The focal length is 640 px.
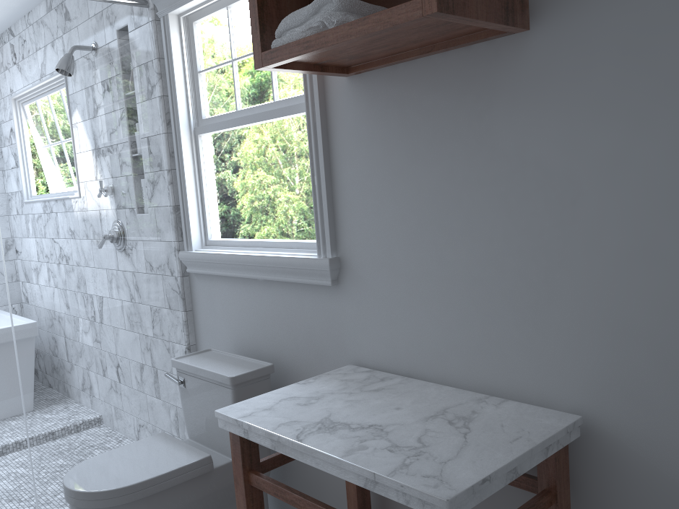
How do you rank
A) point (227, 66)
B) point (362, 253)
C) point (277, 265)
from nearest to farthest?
point (362, 253)
point (277, 265)
point (227, 66)

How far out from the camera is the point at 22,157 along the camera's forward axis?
6439mm

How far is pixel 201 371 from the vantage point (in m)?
2.41

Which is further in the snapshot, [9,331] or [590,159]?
[9,331]

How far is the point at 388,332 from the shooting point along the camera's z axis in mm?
2043

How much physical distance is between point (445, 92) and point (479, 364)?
76 centimetres

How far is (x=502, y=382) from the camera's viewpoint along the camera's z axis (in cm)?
175

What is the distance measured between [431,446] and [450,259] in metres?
0.57

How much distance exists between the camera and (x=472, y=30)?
1.60 meters

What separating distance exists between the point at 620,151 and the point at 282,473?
1819mm

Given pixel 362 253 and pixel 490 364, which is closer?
pixel 490 364

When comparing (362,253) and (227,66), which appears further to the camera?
(227,66)

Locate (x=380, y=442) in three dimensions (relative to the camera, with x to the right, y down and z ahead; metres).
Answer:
(0.10, 0.44, 1.51)

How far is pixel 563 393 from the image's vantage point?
1.62 metres

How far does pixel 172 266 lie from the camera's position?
553 cm

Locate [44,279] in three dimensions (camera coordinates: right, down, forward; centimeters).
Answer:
(-276, 24, 599)

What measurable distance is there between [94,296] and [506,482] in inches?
194

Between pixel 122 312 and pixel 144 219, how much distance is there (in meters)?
0.84

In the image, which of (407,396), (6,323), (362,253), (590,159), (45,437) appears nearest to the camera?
(590,159)

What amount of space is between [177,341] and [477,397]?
4009 mm

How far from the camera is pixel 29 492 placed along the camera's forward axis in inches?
172

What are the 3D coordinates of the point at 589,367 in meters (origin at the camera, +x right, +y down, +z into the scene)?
(0.61, 0.28, 1.56)

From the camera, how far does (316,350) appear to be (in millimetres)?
2323
